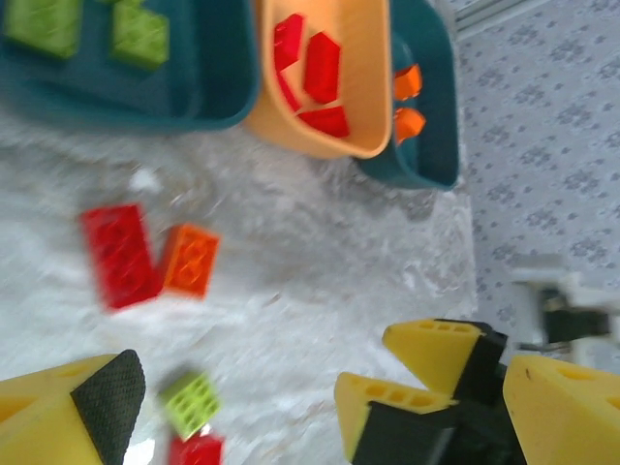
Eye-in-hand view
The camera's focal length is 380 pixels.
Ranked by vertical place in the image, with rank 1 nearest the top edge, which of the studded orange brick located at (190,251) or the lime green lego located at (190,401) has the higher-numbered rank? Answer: the lime green lego
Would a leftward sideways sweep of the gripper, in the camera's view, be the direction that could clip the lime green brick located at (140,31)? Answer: yes
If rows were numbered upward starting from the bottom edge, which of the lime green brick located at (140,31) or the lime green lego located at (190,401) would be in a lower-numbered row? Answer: the lime green lego
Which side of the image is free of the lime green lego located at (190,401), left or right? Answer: right
